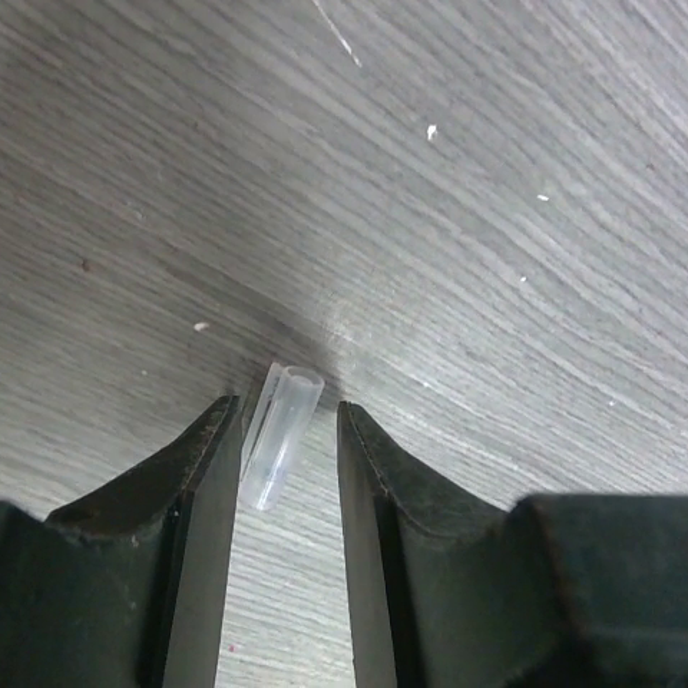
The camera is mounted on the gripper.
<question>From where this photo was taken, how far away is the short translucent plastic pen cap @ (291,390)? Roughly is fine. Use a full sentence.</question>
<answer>Measured from the camera, the short translucent plastic pen cap is 15 cm away.</answer>
